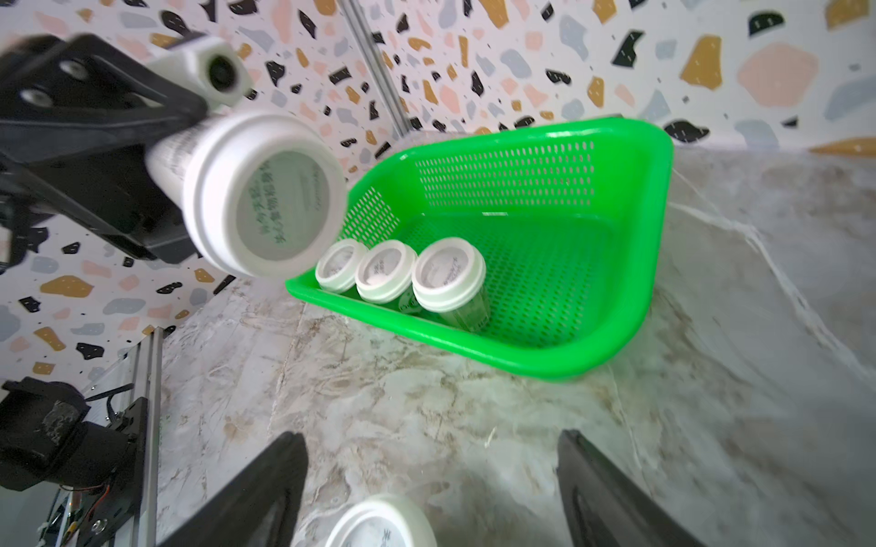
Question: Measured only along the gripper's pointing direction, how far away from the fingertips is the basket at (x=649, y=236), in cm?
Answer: approx. 12.7 cm

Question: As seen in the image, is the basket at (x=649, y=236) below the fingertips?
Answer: no

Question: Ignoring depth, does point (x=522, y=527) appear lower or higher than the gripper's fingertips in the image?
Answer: lower

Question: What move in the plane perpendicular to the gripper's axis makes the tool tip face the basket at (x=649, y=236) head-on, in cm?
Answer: right 14.0 cm; up 1.7 cm

